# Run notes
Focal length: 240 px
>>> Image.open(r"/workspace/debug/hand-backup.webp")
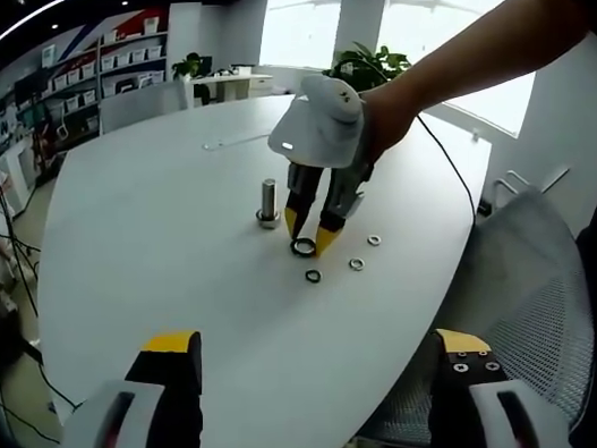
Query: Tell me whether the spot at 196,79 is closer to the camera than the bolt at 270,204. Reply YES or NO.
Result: NO.
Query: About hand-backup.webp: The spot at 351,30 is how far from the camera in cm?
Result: 225.0 centimetres.
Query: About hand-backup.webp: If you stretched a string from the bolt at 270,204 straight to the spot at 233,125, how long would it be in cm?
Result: 54.9 centimetres.
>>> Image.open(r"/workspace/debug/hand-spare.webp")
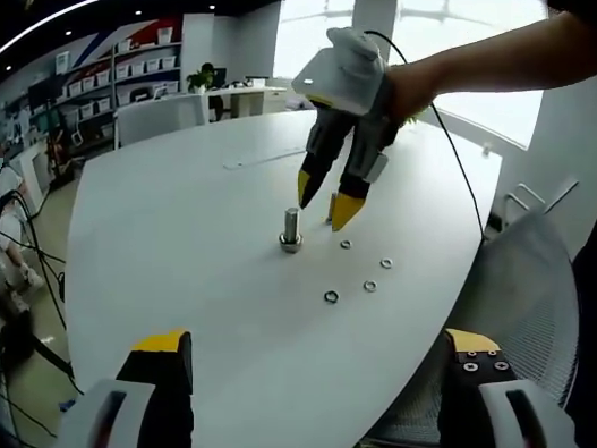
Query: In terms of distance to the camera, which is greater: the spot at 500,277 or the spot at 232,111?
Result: The spot at 232,111.
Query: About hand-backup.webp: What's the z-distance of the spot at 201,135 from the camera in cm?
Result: 64.3 centimetres.
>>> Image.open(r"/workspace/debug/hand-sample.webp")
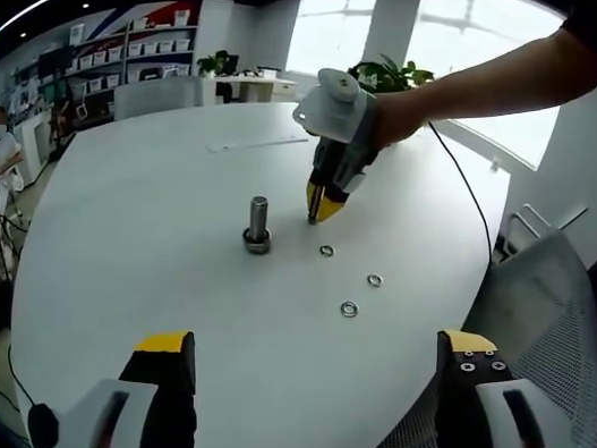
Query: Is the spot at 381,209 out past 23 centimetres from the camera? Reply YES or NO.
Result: YES.
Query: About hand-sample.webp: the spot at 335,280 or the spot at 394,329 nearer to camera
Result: The spot at 394,329.
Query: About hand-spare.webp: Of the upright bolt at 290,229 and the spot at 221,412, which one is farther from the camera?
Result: The upright bolt at 290,229.
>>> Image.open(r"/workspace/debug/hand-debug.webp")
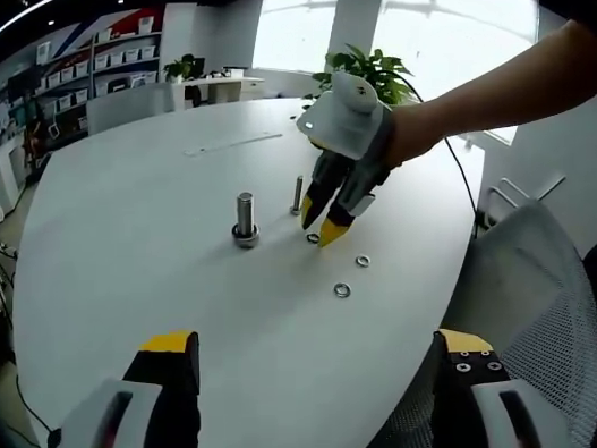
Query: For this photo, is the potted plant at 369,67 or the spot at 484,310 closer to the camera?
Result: The spot at 484,310.
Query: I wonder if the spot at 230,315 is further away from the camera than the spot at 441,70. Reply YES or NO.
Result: NO.
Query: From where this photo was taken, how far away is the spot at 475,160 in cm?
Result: 98.6 centimetres.
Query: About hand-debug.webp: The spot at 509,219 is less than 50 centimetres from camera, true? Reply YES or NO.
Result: YES.
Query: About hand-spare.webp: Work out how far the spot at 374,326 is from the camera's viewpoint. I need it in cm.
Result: 26.1 centimetres.
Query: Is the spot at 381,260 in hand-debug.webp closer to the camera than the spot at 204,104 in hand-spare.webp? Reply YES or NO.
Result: YES.
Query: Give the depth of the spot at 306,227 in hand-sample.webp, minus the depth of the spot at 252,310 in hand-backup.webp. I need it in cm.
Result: 11.4 centimetres.
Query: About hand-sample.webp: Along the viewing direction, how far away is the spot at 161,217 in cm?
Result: 31.0 centimetres.
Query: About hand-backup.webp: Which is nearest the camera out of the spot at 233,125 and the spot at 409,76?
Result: The spot at 409,76.
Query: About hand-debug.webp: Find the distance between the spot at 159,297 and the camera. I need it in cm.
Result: 21.3 centimetres.
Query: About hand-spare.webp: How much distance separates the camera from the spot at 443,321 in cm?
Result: 26.2 centimetres.
